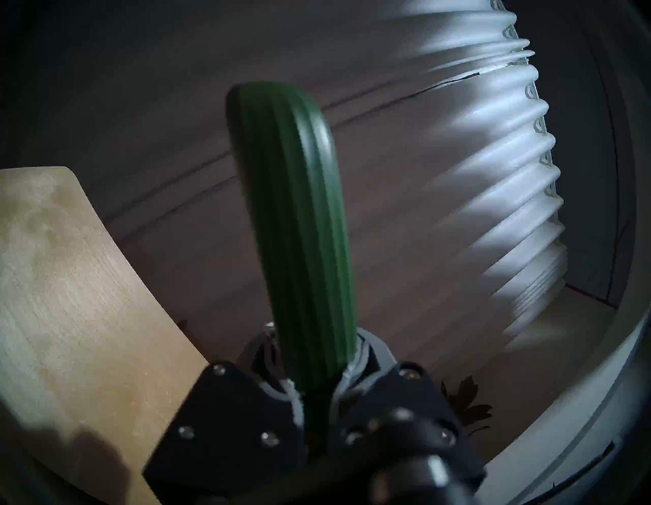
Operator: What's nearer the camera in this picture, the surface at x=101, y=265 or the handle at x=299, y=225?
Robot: handle at x=299, y=225
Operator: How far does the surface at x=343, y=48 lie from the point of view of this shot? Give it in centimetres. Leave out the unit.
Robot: 85.4
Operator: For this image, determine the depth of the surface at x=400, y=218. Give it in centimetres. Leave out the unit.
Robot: 116.9
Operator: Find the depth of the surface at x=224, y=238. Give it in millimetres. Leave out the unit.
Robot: 944
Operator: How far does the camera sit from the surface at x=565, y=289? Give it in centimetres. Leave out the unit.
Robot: 184.6
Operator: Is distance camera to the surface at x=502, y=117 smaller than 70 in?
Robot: yes
